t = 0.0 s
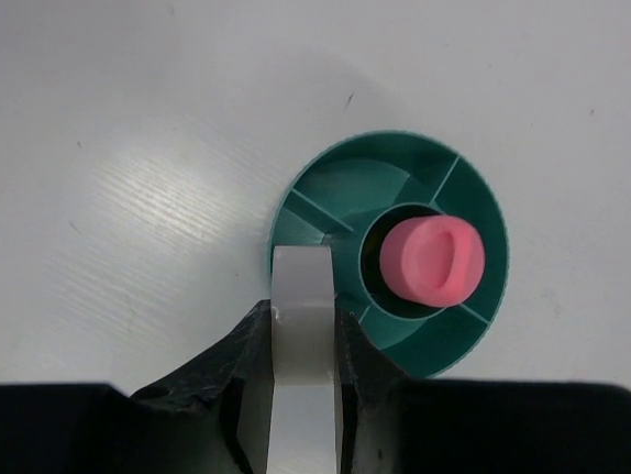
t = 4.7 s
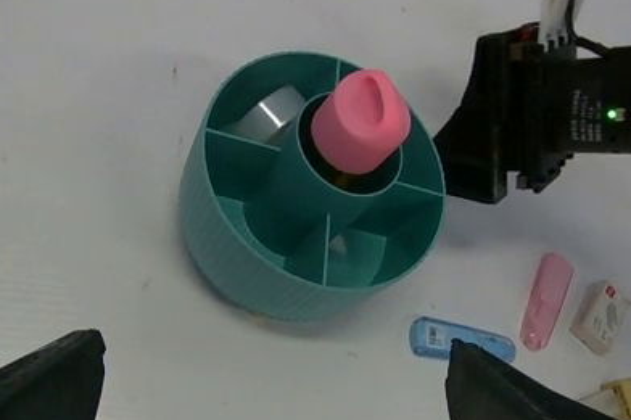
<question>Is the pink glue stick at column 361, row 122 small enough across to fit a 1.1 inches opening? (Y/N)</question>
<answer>N.</answer>
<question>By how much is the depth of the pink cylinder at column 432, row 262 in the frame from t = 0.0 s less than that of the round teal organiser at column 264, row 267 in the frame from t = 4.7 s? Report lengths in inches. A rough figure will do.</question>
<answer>5 inches.</answer>
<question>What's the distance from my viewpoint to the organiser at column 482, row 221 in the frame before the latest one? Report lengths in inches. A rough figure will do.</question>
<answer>Roughly 11 inches.</answer>
